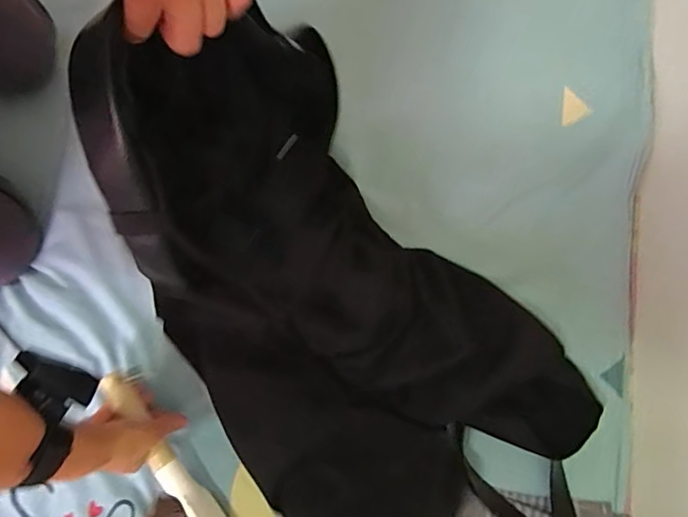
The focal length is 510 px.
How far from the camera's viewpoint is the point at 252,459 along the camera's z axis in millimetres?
545

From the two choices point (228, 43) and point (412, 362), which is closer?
point (228, 43)

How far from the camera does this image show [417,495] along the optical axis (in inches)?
19.82

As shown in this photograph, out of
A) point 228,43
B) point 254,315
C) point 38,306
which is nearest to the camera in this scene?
point 228,43

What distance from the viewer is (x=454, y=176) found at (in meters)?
0.679

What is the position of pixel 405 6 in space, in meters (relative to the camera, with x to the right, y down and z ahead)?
(0.088, -0.366, 0.730)

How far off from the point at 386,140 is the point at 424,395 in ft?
1.100

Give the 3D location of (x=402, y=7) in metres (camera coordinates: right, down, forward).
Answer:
(0.084, -0.364, 0.728)

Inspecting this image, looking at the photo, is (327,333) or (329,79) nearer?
(327,333)

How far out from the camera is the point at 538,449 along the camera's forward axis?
0.548m

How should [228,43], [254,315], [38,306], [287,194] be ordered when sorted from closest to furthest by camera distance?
[228,43]
[254,315]
[287,194]
[38,306]

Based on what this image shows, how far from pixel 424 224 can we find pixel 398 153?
10.3cm

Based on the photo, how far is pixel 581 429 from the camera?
571 mm

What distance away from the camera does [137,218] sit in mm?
337

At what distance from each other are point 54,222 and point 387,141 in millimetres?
449

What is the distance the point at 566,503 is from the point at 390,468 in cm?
22.7

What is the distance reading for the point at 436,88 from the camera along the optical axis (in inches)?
27.98

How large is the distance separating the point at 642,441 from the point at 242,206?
527 mm

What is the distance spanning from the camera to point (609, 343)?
609 mm

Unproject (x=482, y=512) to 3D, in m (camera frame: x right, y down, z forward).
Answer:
(0.151, 0.278, 0.578)

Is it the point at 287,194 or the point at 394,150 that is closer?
the point at 287,194

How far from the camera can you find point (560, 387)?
1.840ft

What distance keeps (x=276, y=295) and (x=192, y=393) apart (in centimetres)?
23.5
